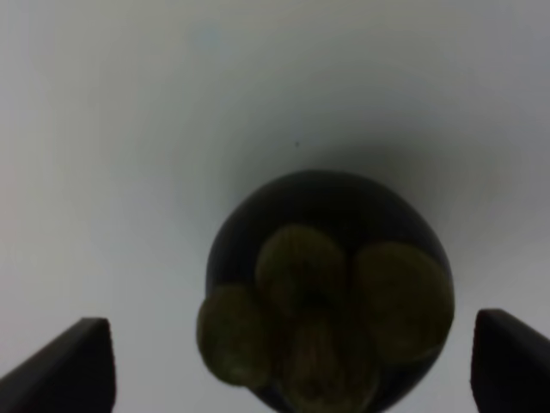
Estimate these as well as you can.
the mangosteen @ (326, 292) compared to the spot at (15, 360), nearer: the mangosteen @ (326, 292)
larger camera distance the spot at (431, 39) or the spot at (510, 302): the spot at (510, 302)
the spot at (468, 119) distance from lens: 157 millimeters
the spot at (296, 275) depth estimate: 127 millimeters
camera-nearest of the spot at (206, 387) and the spot at (481, 85): the spot at (481, 85)
estimated 3D distance, the spot at (206, 387) to the mangosteen @ (326, 292): 100 millimeters
distance between the spot at (468, 119) and the spot at (296, 275): 75 millimeters
